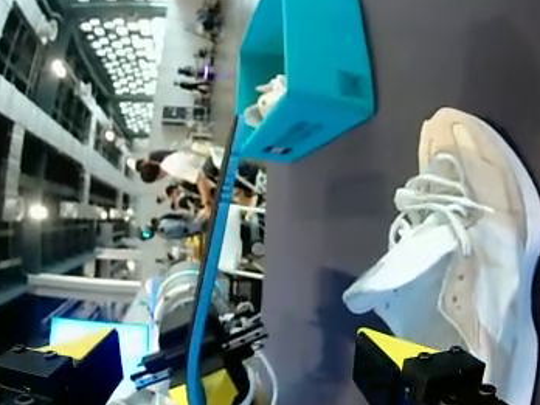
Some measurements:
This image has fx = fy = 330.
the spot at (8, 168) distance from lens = 5.0 m
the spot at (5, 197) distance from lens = 5.0 m
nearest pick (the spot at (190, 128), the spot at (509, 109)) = the spot at (509, 109)
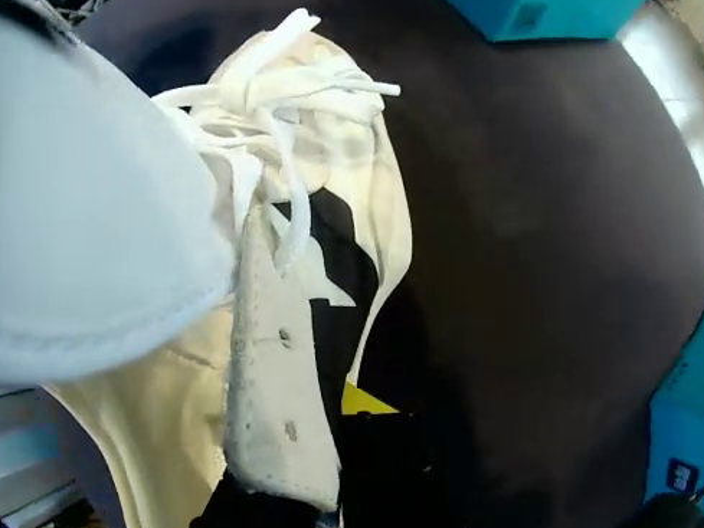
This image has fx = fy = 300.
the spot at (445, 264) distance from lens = 0.2 m
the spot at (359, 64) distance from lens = 0.2 m
